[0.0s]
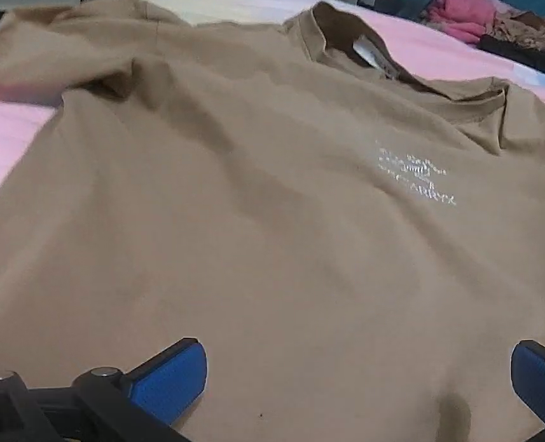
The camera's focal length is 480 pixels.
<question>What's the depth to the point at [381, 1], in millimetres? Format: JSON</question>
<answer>{"estimate_mm": 1362}</answer>
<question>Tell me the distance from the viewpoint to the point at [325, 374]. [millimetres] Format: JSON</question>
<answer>{"estimate_mm": 189}</answer>
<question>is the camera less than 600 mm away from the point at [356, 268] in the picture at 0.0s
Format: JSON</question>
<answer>{"estimate": true}</answer>
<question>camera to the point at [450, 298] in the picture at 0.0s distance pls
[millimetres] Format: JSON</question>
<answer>{"estimate_mm": 238}</answer>
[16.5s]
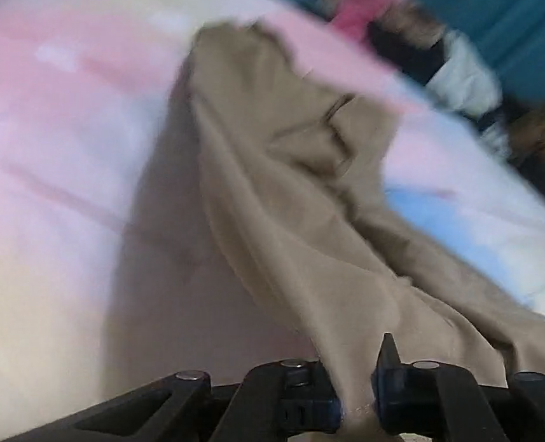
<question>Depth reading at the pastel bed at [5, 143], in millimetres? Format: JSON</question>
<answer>{"estimate_mm": 325}</answer>
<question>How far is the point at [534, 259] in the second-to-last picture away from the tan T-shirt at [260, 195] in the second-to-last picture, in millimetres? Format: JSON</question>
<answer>{"estimate_mm": 184}</answer>
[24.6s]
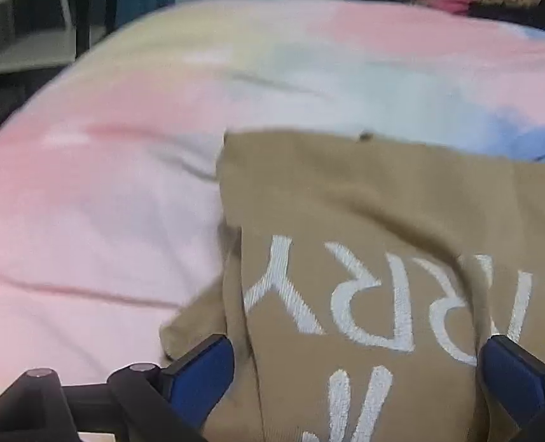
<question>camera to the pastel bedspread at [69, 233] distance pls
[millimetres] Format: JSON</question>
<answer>{"estimate_mm": 268}</answer>
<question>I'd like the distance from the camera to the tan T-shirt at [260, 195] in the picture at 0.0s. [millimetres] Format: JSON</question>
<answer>{"estimate_mm": 262}</answer>
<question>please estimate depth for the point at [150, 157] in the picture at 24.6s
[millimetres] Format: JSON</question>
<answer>{"estimate_mm": 333}</answer>
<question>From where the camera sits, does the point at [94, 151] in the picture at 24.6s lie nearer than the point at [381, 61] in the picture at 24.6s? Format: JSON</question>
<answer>{"estimate": true}</answer>
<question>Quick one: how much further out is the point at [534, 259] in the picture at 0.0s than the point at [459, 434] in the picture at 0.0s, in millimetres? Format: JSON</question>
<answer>{"estimate_mm": 104}</answer>
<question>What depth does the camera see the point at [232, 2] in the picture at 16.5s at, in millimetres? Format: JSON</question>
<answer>{"estimate_mm": 671}</answer>
